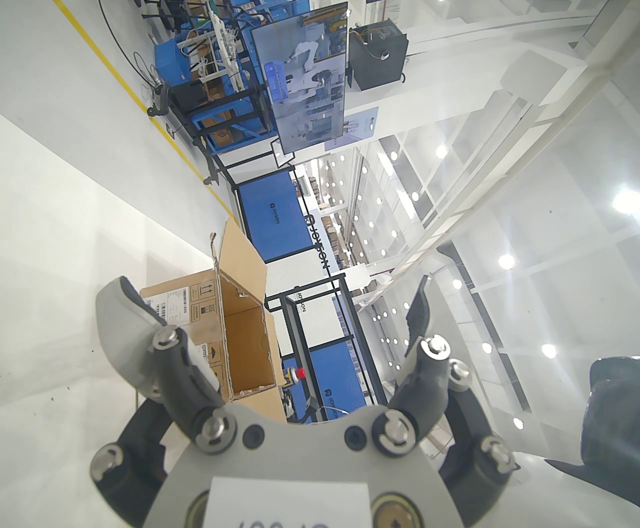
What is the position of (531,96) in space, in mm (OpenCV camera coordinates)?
(3844, -2931, 3703)

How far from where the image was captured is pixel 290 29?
1.88 m

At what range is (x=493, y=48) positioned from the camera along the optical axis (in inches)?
134.28

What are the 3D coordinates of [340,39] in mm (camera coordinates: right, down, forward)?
(308, -2063, 2050)

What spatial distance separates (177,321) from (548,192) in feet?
23.53

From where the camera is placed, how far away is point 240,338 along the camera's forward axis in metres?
0.69

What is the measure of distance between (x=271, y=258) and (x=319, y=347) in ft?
4.94

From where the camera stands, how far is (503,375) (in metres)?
6.89

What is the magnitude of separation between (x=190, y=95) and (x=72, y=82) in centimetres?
121.4

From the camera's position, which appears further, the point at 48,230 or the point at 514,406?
the point at 514,406

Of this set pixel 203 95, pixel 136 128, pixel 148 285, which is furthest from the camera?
pixel 203 95

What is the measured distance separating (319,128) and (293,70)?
808mm

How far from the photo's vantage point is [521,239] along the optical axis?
219.91 inches

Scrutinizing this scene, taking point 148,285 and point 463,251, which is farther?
point 463,251

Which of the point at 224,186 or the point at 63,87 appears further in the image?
the point at 224,186

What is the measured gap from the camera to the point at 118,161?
1.44 meters

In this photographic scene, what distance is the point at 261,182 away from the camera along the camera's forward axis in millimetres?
4141

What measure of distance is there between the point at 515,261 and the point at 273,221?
6.24 metres

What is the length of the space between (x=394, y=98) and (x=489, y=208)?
15.213ft

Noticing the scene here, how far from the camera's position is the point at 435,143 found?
5.53 m

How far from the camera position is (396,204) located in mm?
6331

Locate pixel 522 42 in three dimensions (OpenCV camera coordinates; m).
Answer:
(3.521, -3.675, 3.398)

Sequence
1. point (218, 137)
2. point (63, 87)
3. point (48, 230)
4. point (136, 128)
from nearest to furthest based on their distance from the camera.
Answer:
point (48, 230) → point (63, 87) → point (136, 128) → point (218, 137)
